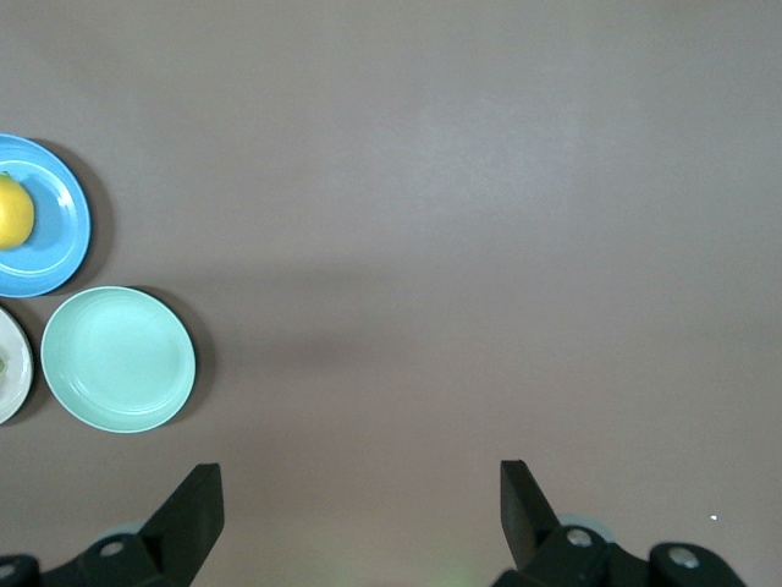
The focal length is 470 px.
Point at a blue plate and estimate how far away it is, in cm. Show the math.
Pixel: (61, 234)
Endpoints: (45, 148), (45, 294)
Size in the image = 294 - 148 = 146 px
True size ≈ 18.2 cm
Distance = focal length × true size / size in the image = 470 × 18.2 / 146 = 58.6 cm
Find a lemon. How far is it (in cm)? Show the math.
Pixel: (14, 212)
Endpoints: (17, 182), (17, 246)
Size in the image = 246 - 182 = 64 px
True size ≈ 7.6 cm
Distance = focal length × true size / size in the image = 470 × 7.6 / 64 = 55.8 cm
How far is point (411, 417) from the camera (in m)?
0.652
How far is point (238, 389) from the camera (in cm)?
64.6
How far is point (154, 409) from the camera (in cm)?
63.7
